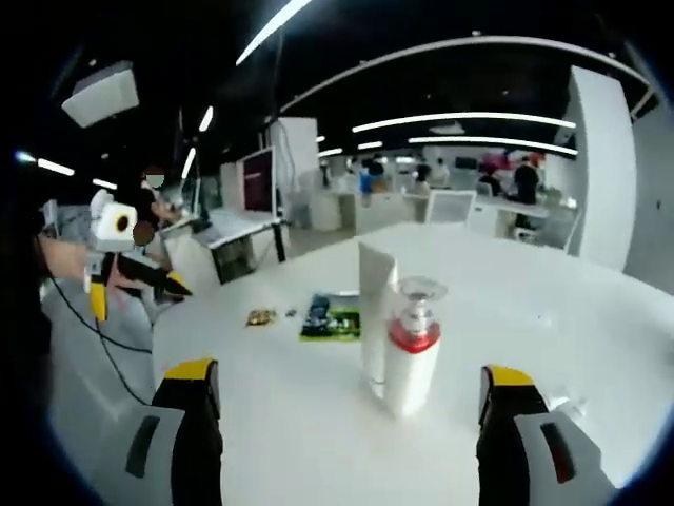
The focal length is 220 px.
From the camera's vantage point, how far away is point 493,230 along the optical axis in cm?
187.2

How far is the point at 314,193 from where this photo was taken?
390.7 cm

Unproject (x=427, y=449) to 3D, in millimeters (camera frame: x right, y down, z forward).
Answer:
(81, 195, 164)

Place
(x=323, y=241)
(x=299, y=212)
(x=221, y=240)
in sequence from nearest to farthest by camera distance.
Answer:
1. (x=221, y=240)
2. (x=323, y=241)
3. (x=299, y=212)

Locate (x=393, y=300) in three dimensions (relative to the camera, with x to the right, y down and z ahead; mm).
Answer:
(36, 30, 180)

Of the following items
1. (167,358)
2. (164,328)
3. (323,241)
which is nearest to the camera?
(167,358)

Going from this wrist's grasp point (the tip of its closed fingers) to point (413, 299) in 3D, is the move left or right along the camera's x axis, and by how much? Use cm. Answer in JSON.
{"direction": "right", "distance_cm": 3.7}

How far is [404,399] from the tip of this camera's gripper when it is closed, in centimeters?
10.7

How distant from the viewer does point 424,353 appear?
0.534 feet

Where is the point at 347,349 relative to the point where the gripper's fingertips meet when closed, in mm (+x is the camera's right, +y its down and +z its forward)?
(-16, 77, 203)

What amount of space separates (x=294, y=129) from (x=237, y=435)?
4973 mm

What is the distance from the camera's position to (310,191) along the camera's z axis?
155.82 inches

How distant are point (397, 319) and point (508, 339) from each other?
0.871 ft

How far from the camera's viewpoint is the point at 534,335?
0.282 meters

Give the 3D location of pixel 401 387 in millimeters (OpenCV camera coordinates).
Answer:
(49, 115, 183)

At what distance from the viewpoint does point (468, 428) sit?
17.5cm

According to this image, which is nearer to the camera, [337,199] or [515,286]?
[515,286]

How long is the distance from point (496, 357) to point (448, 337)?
91 mm

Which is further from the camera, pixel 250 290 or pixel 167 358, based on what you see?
pixel 250 290

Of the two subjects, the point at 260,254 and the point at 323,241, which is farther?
the point at 323,241

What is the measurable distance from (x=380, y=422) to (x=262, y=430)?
0.140 m

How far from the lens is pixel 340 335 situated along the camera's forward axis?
1.181 feet

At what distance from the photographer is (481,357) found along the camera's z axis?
27.3cm

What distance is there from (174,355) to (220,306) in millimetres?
186

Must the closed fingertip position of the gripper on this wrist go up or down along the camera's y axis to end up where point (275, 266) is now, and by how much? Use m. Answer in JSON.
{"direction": "up", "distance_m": 0.049}

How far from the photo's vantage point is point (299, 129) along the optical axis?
13.233ft

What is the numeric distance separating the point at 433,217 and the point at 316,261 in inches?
51.19
